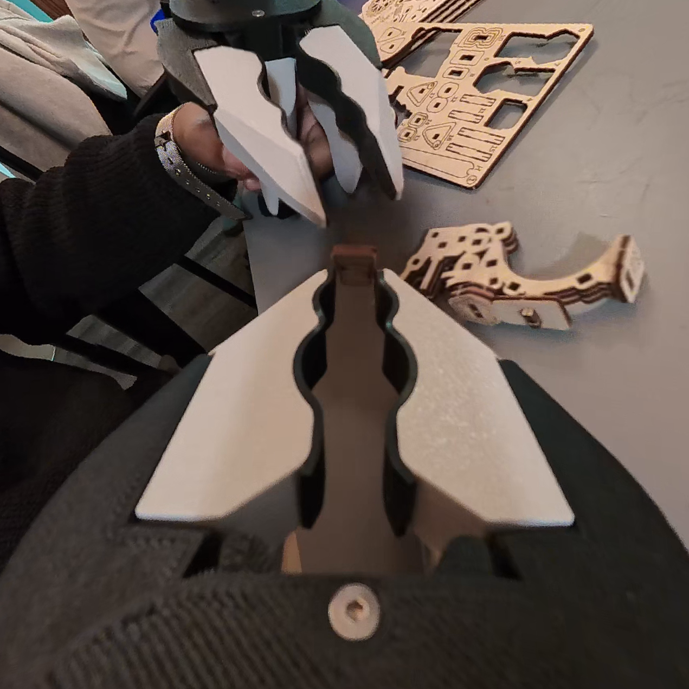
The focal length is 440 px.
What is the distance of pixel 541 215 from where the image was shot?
0.553 ft

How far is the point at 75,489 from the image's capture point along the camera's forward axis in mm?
70

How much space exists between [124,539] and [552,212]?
0.563ft

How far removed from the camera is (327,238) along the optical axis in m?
0.25

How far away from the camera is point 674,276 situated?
131 mm

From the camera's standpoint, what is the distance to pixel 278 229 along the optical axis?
29.3cm

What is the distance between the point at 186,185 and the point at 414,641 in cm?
30.8

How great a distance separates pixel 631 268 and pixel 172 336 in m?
0.43

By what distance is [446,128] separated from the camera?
21.7 cm

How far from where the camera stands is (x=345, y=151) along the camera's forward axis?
0.658ft

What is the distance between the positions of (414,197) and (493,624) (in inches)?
7.96

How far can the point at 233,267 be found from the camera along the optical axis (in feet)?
5.91

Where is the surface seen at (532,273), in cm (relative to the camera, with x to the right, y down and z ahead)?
(7.1, -2.9, 16.2)

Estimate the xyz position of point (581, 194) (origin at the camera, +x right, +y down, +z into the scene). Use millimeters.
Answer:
(91, -59, 161)

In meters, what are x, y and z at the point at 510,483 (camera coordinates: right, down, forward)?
(0.026, 0.021, 0.070)

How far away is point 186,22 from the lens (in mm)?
183
